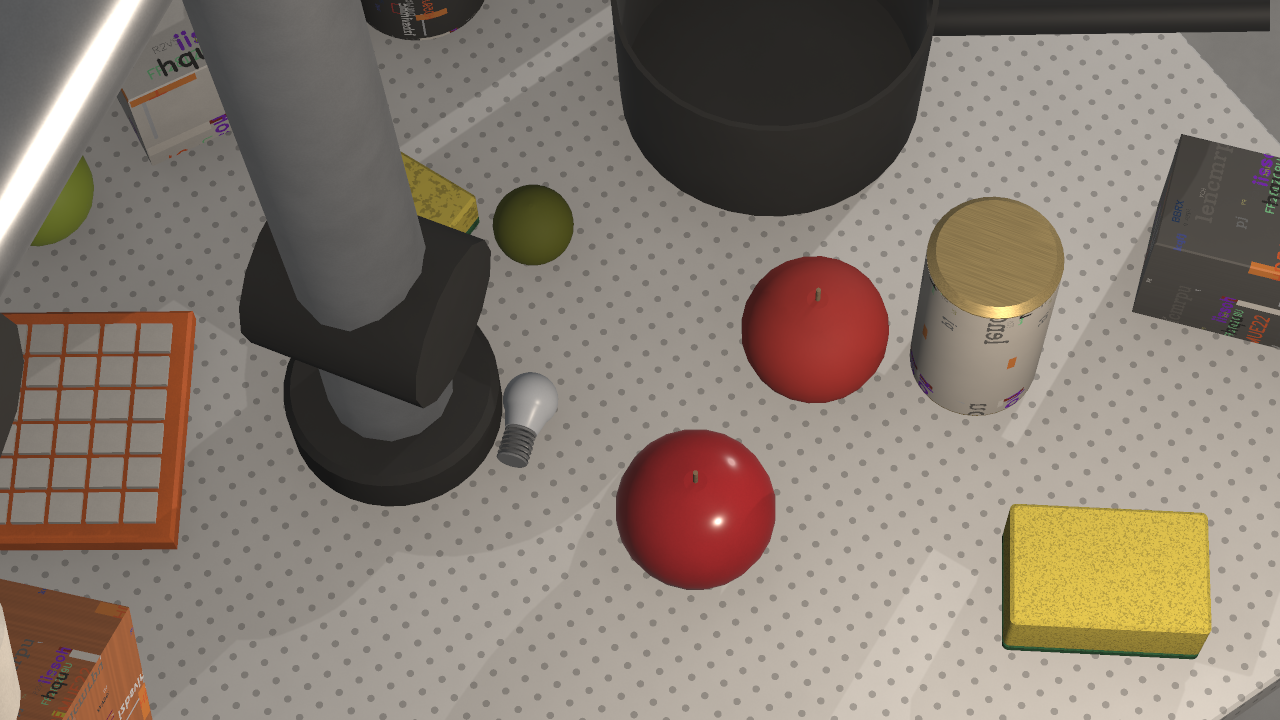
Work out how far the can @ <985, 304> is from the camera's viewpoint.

1.24 m

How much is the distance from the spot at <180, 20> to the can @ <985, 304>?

0.46 m

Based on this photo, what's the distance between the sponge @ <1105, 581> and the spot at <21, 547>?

0.54 m

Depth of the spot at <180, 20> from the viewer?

1.38 m

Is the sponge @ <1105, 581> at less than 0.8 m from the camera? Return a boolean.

false

